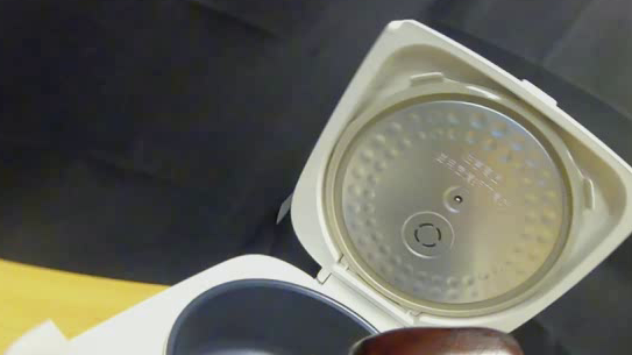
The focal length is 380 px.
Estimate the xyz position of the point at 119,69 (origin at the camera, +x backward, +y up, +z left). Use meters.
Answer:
(-0.538, 0.208, 0.328)

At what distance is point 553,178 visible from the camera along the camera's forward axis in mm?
210

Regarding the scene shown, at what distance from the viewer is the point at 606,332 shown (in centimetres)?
34.6

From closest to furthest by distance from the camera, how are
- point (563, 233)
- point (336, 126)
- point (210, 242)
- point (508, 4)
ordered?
point (563, 233) < point (336, 126) < point (508, 4) < point (210, 242)

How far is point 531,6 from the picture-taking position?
0.594 metres

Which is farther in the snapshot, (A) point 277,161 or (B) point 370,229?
(A) point 277,161

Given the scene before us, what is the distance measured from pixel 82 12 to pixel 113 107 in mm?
201

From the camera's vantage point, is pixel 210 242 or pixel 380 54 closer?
pixel 380 54

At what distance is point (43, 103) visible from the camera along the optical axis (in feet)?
1.543

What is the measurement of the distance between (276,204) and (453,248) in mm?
609

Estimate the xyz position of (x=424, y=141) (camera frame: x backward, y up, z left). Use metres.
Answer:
(-0.251, 0.029, -0.074)

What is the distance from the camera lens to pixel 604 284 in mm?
370

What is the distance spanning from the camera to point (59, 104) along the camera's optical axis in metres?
0.494

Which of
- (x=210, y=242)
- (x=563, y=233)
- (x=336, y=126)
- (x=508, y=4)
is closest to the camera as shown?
(x=563, y=233)

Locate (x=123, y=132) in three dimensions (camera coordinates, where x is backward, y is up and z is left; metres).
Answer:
(-0.598, 0.096, 0.340)

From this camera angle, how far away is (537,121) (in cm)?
20.8

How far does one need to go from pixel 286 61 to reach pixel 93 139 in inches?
15.24

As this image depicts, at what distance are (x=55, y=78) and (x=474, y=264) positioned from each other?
0.629 metres

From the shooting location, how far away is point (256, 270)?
0.292 metres

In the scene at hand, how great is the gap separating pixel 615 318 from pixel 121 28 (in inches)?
34.28

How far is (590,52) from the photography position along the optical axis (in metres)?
0.454

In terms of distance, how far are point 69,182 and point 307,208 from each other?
49.8cm

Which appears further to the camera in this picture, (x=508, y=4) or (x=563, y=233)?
(x=508, y=4)
